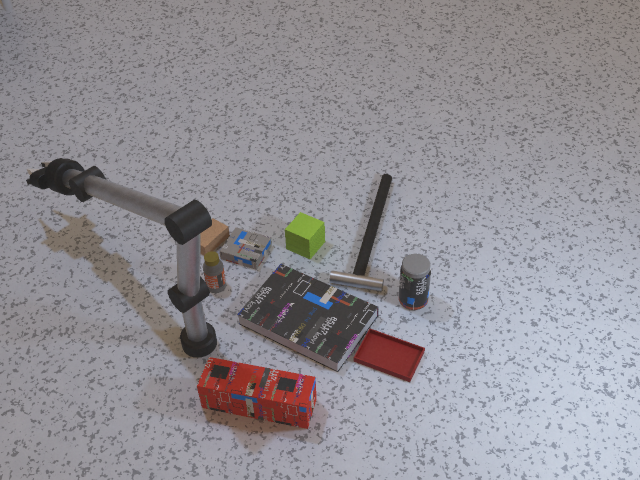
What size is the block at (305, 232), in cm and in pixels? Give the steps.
Real span ≈ 8.7 cm
Edges: (296, 253), (313, 217)
Span in pixels = √((313 - 296)² + (253 - 217)²) = 40 px
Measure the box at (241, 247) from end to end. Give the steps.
Real span ≈ 9.4 cm
Edges: (225, 242), (265, 254)
Span in pixels = √((265 - 225)² + (254 - 242)²) = 42 px
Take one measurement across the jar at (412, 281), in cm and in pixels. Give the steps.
Real span ≈ 5.7 cm
Edges: (400, 280), (429, 283)
Span in pixels = √((429 - 400)² + (283 - 280)²) = 29 px
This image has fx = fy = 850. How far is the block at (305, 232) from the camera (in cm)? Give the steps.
Depth = focal length × real span / span in pixels = 850 × 8.7 / 40 = 184.9 cm
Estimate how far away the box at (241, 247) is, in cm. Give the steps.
Depth = focal length × real span / span in pixels = 850 × 9.4 / 42 = 190.2 cm
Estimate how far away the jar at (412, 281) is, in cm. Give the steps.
Depth = focal length × real span / span in pixels = 850 × 5.7 / 29 = 167.1 cm
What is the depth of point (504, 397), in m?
1.581
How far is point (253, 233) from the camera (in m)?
1.859
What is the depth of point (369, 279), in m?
1.757
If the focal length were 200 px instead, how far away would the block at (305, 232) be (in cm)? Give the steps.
Depth = focal length × real span / span in pixels = 200 × 8.7 / 40 = 43.5 cm
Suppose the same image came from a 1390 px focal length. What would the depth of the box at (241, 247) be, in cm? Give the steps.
Depth = focal length × real span / span in pixels = 1390 × 9.4 / 42 = 311.1 cm
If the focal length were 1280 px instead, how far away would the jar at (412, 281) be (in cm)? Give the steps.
Depth = focal length × real span / span in pixels = 1280 × 5.7 / 29 = 251.6 cm
